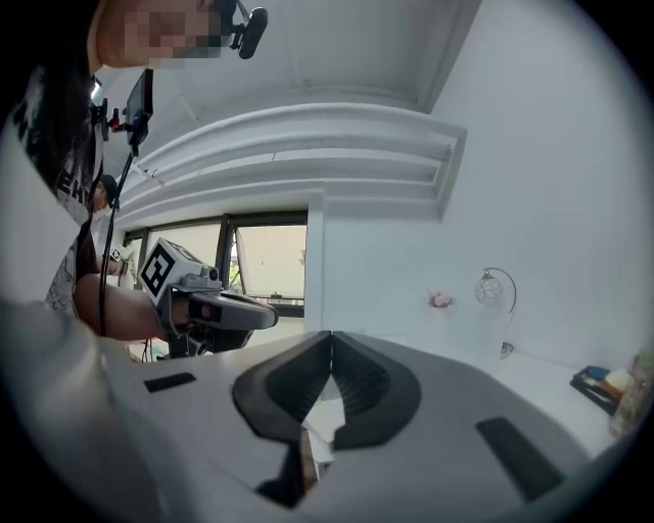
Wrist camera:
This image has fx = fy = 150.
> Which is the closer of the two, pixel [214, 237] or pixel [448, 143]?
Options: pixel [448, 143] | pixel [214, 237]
pixel [448, 143]
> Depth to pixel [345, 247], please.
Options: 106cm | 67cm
106cm
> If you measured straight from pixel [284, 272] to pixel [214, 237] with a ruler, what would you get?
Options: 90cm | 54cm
90cm
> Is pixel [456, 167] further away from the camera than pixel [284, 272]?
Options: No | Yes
No
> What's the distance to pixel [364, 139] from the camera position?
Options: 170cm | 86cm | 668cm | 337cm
86cm
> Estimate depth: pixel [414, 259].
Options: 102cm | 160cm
102cm
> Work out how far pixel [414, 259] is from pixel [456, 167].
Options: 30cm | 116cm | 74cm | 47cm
74cm
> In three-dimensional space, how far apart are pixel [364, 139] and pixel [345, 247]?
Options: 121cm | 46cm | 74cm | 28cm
74cm
